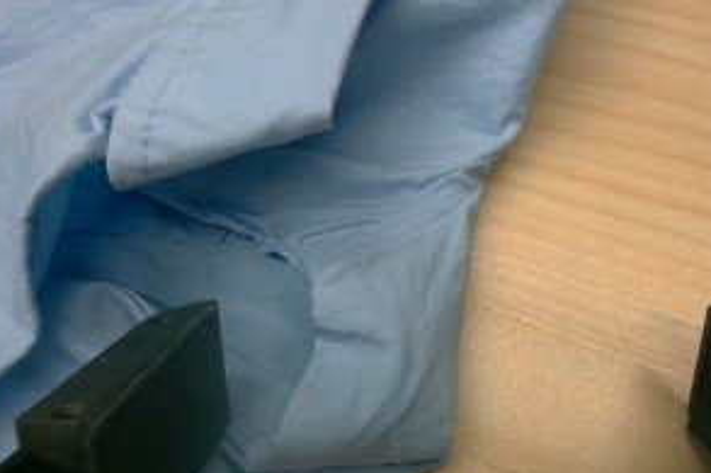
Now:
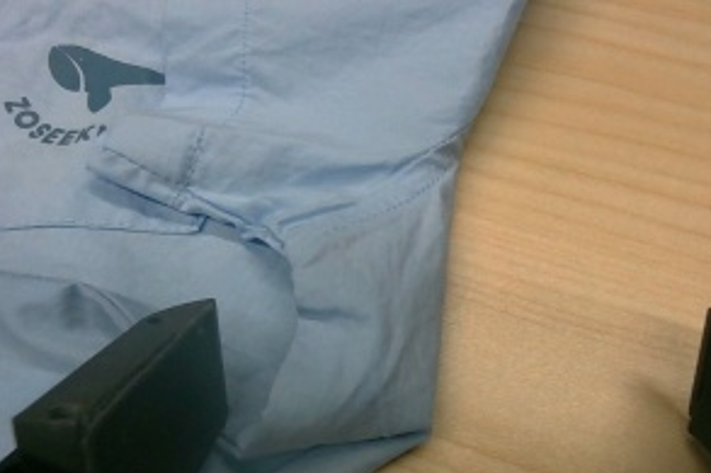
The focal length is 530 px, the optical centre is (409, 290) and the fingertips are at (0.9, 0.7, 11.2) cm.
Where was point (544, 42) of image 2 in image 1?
[582, 51]
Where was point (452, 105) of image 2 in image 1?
[487, 119]
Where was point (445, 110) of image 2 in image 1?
[479, 125]
